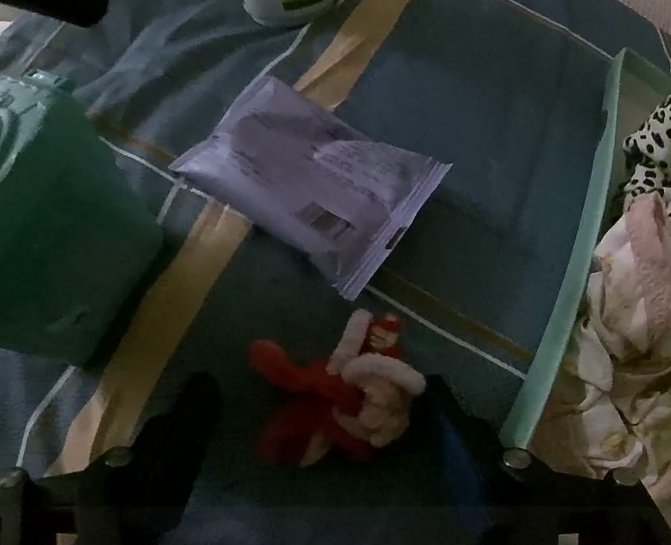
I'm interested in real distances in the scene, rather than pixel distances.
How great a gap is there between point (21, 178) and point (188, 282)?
0.08 meters

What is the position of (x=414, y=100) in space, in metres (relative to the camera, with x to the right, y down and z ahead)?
(0.037, -0.079, 0.168)

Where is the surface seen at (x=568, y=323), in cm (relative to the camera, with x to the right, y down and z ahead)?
(6.9, 1.5, 10.2)

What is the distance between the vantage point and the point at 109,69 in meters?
0.19

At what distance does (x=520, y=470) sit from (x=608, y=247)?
6.9 centimetres

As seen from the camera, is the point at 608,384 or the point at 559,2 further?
the point at 559,2

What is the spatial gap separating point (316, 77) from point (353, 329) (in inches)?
5.01

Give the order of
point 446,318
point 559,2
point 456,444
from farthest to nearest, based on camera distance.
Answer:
point 559,2 → point 446,318 → point 456,444

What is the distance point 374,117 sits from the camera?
6.50 inches

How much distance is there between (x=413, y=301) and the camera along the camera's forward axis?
13.6 centimetres

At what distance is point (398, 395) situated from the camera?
0.346 feet

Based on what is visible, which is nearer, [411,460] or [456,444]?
[456,444]

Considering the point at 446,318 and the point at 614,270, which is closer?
the point at 614,270

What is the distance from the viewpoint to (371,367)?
0.349ft

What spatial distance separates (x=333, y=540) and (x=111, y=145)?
0.645 feet

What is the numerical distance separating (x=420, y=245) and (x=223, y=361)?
81 millimetres

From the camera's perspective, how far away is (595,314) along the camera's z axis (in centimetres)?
9.6

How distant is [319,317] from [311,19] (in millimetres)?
173

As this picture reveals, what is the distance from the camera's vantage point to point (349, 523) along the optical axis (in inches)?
4.26

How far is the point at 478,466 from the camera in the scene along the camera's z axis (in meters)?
0.07

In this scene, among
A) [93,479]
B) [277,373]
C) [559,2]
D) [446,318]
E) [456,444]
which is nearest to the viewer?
[93,479]

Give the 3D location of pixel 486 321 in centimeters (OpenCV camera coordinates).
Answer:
(5.3, 1.7, 13.2)

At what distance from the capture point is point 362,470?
0.12 metres
